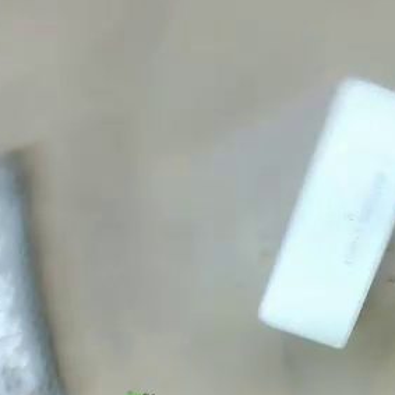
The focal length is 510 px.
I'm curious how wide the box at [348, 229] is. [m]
I'd put it at 0.048 m.
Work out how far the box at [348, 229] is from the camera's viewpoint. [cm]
23.7 cm, roughly.
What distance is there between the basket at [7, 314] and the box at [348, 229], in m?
That's roughly 0.243 m.
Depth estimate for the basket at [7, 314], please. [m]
Approximately 0.326 m.
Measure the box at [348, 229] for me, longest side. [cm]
around 12.8 cm
